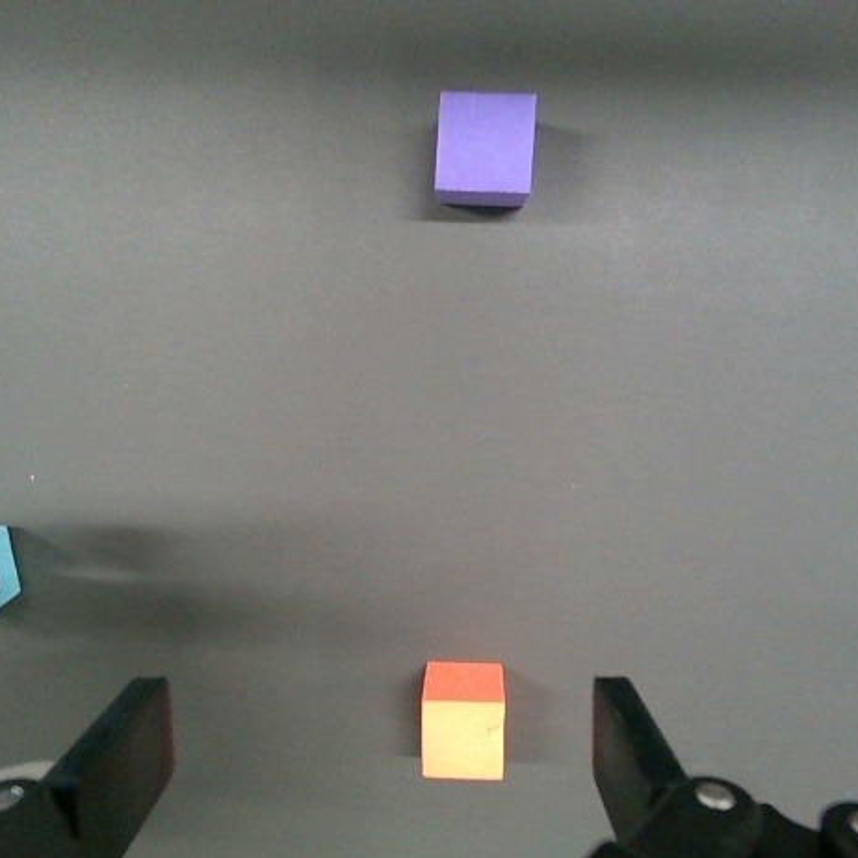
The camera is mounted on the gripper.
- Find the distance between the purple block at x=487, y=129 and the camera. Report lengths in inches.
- 17.7 in
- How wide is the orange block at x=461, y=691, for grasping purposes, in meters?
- 0.060 m
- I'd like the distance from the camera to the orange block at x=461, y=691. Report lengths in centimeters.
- 54.0 cm
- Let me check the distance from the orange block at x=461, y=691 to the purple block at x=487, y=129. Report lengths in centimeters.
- 39.5 cm
